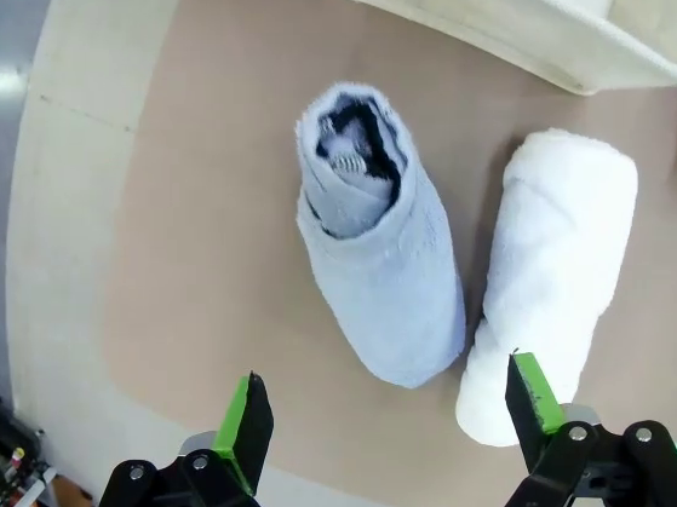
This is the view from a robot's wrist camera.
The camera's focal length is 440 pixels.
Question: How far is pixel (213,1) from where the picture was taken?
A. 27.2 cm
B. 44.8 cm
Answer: A. 27.2 cm

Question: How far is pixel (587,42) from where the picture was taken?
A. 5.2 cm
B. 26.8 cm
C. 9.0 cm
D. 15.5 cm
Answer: D. 15.5 cm

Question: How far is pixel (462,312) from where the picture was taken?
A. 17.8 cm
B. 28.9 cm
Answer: B. 28.9 cm

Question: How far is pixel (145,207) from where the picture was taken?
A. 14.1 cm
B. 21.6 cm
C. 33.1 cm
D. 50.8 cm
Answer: C. 33.1 cm

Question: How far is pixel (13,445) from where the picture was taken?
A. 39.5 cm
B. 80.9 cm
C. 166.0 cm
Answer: C. 166.0 cm

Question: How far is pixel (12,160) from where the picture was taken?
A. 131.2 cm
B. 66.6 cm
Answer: A. 131.2 cm

